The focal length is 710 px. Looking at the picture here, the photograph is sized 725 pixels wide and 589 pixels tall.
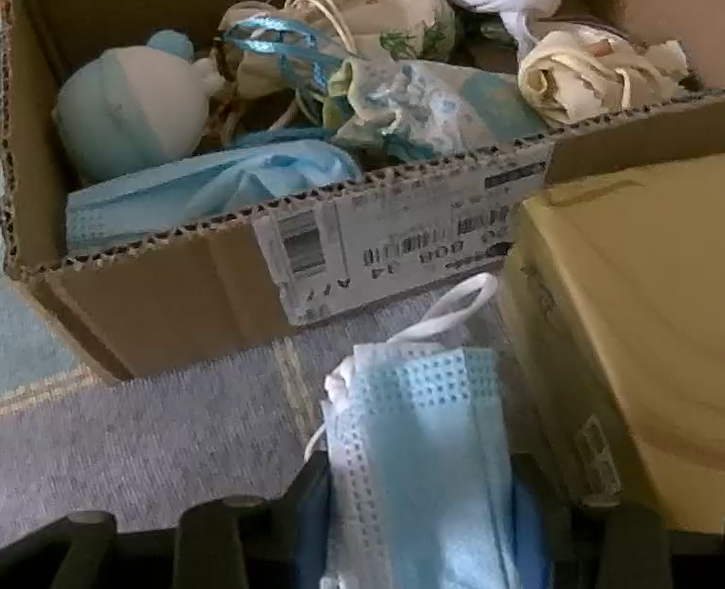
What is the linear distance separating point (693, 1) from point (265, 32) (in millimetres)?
145

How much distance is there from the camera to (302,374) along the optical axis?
208 mm

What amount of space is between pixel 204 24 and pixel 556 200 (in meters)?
0.159

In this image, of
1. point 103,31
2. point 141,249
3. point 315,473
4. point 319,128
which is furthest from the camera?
point 103,31

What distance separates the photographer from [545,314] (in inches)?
6.63

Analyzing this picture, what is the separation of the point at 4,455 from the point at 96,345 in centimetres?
6.0

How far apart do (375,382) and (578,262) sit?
0.179 feet

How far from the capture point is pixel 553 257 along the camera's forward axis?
158mm

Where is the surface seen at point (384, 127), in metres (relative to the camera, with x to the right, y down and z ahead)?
(0.006, -0.049, 0.203)

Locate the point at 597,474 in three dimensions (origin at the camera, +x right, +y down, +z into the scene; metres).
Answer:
(0.055, 0.043, 0.157)

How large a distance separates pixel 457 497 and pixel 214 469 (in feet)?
0.291

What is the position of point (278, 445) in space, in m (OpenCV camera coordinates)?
(-0.024, 0.043, 0.198)

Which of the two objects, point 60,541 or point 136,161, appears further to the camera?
point 136,161

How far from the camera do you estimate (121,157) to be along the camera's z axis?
0.200 metres

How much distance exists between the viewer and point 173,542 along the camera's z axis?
0.304ft

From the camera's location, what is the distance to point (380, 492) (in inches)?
5.21

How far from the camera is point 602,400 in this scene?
0.480 ft

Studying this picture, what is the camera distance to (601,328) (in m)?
0.147

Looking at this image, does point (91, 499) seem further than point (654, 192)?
Yes

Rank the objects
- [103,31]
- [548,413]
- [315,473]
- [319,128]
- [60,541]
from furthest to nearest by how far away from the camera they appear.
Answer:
1. [103,31]
2. [319,128]
3. [548,413]
4. [315,473]
5. [60,541]

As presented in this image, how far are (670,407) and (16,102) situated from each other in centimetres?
18.3

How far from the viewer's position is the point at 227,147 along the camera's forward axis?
0.686ft

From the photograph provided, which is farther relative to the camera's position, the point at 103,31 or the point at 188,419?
the point at 103,31
